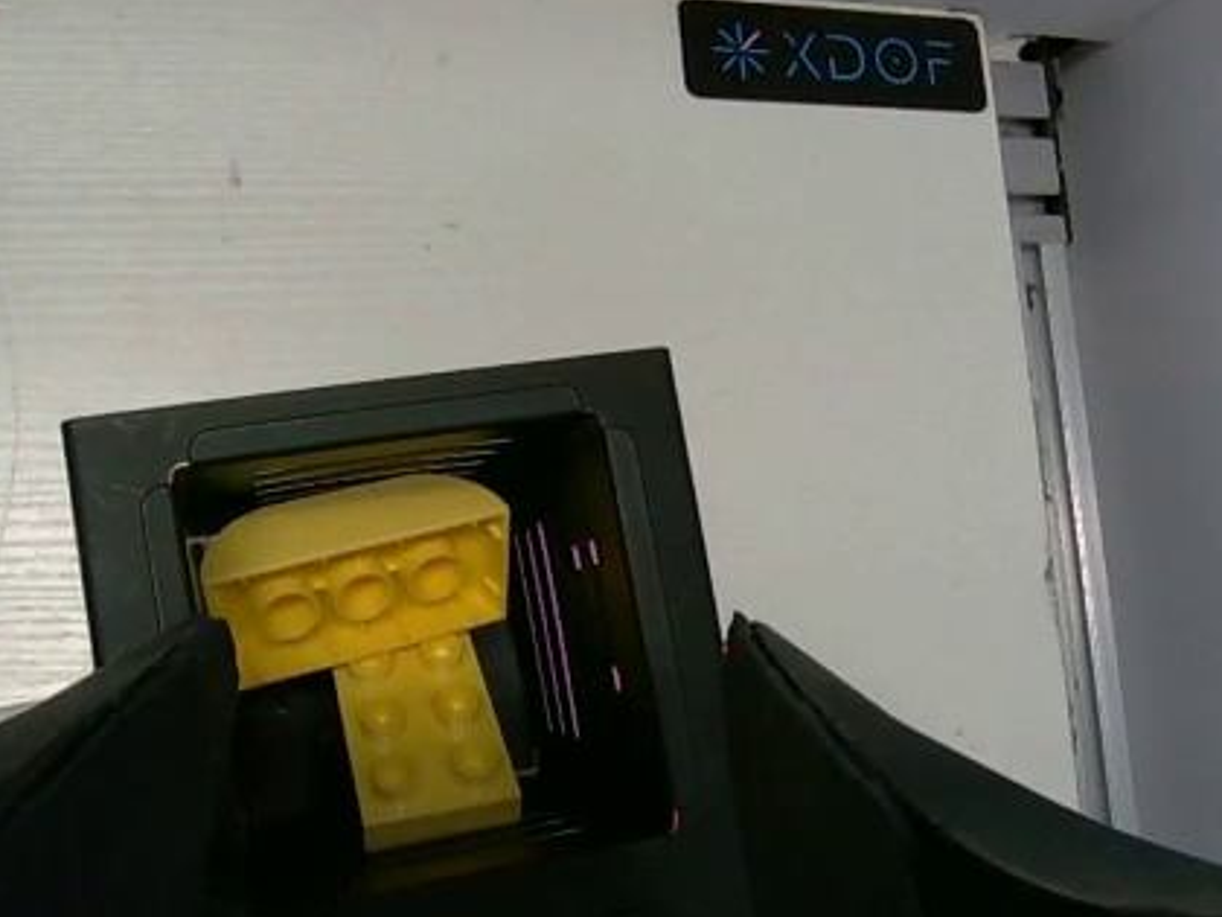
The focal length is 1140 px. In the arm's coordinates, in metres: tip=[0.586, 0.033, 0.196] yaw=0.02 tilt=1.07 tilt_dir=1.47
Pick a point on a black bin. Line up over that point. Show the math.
Black bin: pixel (362, 400)
Going straight down, the gripper lands at: (405, 671)
Offset right in the image ≈ -0.013 m
Offset up in the image ≈ 0.044 m
Image right, in the arm's axes = (cos(yaw), sin(yaw)) = (cos(0.02), sin(0.02)) = (1.000, 0.020)
Image up, in the arm's axes = (-sin(yaw), cos(yaw)) = (-0.020, 1.000)
Move = offset right × image right + offset up × image up = -0.013 × (1.000, 0.020) + 0.044 × (-0.020, 1.000) = (-0.014, 0.044) m
Target = tip + move = (0.586, 0.033) + (-0.014, 0.044) = (0.572, 0.077) m
Distance to move = √((-0.014)² + 0.044²) = 0.046 m
Lined up already (within 0.02 m)? 0.046 ≥ 0.02, so no
